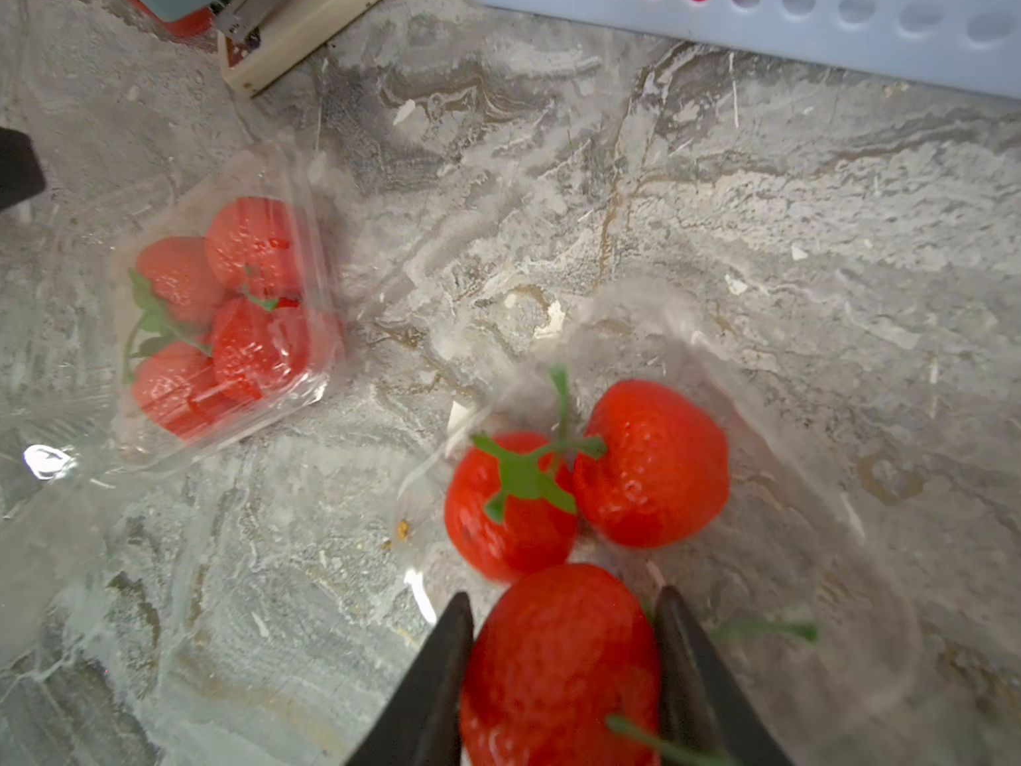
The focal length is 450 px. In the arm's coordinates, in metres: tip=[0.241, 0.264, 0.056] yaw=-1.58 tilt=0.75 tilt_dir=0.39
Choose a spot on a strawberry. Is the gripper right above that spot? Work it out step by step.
Strawberry: pixel (564, 659)
Going straight down, the gripper lands at: (570, 617)
Offset right in the image ≈ 0.004 m
Offset up in the image ≈ -0.002 m
Image right, in the arm's axes = (cos(yaw), sin(yaw)) = (cos(-1.58), sin(-1.58)) = (-0.009, -1.000)
Image up, in the arm's axes = (-sin(yaw), cos(yaw)) = (1.000, -0.009)
Move = offset right × image right + offset up × image up = 0.004 × (-0.009, -1.000) + (-0.002) × (1.000, -0.009) = (-0.002, -0.004) m
Target = tip + move = (0.241, 0.264) + (-0.002, -0.004) = (0.239, 0.260) m
Length of the move = √((-0.002)² + (-0.004)²) = 0.004 m
Lined up (within 0.02 m)? 0.004 < 0.02, so yes
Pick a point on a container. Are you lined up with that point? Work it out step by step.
Container: pixel (776, 560)
Going straight down, the gripper lands at: (570, 617)
Offset right in the image ≈ 0.045 m
Offset up in the image ≈ 0.005 m
Image right, in the arm's axes = (cos(yaw), sin(yaw)) = (cos(-1.58), sin(-1.58)) = (-0.009, -1.000)
Image up, in the arm's axes = (-sin(yaw), cos(yaw)) = (1.000, -0.009)
Move = offset right × image right + offset up × image up = 0.045 × (-0.009, -1.000) + 0.005 × (1.000, -0.009) = (0.005, -0.045) m
Target = tip + move = (0.241, 0.264) + (0.005, -0.045) = (0.246, 0.219) m
Length of the move = √(0.005² + (-0.045)²) = 0.045 m
Lined up (within 0.02 m)? 0.045 ≥ 0.02, so no
